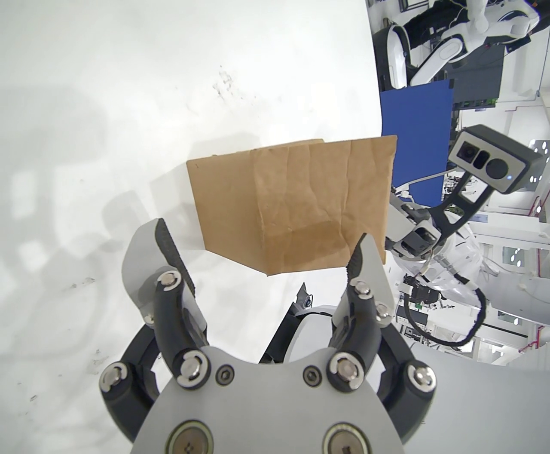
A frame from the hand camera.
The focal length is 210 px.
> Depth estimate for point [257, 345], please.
274 mm.
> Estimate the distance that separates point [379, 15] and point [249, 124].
3124 mm.
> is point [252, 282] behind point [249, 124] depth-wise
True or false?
True.
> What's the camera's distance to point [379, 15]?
2009 mm.
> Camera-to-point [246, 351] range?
260 mm.
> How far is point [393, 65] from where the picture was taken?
1668 mm.
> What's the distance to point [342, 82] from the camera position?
330 mm.
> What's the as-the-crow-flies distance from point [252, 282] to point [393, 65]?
2342 mm.
